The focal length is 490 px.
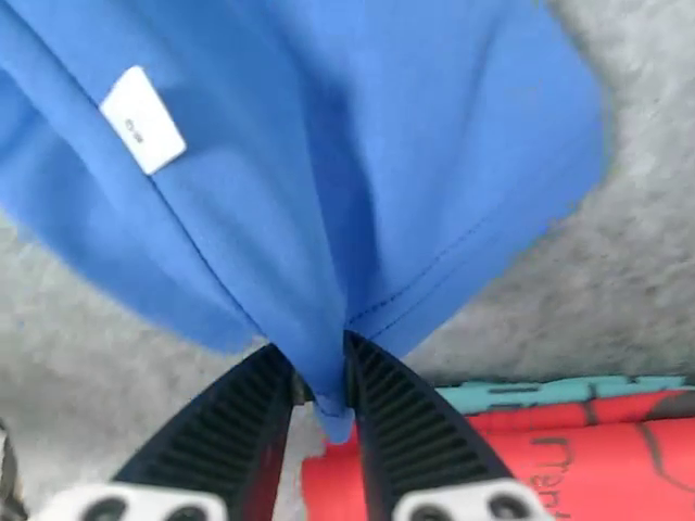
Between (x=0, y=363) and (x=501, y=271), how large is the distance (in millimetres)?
209

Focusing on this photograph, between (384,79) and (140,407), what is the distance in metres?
0.172

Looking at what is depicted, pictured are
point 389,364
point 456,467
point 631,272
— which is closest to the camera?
point 456,467

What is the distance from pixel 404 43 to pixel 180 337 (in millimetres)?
136

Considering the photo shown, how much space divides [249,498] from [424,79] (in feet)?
0.365

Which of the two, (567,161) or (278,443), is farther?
(567,161)

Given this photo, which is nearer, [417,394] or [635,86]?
[417,394]

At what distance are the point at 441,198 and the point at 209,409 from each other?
3.60 inches

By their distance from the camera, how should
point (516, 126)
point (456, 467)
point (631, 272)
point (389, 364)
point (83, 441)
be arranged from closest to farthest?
point (456, 467), point (389, 364), point (516, 126), point (631, 272), point (83, 441)

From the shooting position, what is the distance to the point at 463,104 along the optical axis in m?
0.140

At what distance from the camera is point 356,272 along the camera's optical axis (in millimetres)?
159

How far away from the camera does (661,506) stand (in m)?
0.168

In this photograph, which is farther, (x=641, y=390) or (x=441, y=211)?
(x=641, y=390)

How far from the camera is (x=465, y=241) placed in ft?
0.507

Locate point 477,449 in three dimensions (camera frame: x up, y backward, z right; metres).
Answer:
(-0.033, -0.087, 0.021)

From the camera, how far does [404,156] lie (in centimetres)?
14.4

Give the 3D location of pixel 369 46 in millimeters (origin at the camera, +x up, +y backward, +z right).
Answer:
(58, -133, 3)

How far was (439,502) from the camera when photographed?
7.3 cm

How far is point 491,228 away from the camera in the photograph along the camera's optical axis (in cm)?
15.2

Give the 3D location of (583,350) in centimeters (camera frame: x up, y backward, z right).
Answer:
(-3.4, -18.5, 8.5)

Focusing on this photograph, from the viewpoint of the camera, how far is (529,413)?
0.570 ft

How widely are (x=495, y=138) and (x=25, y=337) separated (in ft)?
0.646

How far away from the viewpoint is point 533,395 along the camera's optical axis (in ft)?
0.587
